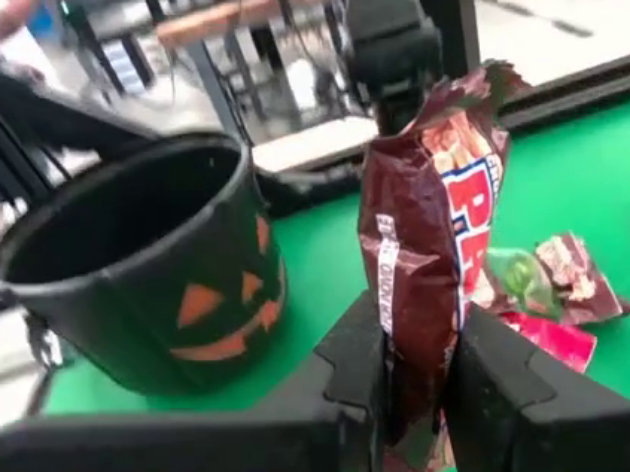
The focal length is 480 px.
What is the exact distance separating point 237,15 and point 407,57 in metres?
1.39

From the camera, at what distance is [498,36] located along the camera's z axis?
9.888 feet

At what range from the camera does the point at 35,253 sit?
1.157 feet

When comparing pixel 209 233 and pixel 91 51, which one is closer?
pixel 209 233

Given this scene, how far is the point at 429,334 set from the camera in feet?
0.26

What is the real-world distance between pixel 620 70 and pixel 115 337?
0.56 metres

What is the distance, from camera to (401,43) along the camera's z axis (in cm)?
41.1

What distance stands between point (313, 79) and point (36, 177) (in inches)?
93.25

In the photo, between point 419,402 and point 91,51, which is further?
point 91,51

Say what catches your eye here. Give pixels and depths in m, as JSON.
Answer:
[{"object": "dark brown-red candy bar", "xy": [428, 222], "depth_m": 0.076}]

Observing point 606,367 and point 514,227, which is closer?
point 606,367

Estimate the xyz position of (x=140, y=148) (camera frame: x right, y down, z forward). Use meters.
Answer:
(-0.137, -0.070, 0.397)

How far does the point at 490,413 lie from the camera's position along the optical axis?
68mm

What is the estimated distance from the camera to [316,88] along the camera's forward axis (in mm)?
2567

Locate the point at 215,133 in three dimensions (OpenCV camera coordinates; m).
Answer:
(-0.074, -0.077, 0.370)

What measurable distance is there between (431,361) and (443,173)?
0.03 meters

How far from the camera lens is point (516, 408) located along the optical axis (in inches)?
2.33

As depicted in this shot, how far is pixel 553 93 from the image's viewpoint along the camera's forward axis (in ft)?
1.68
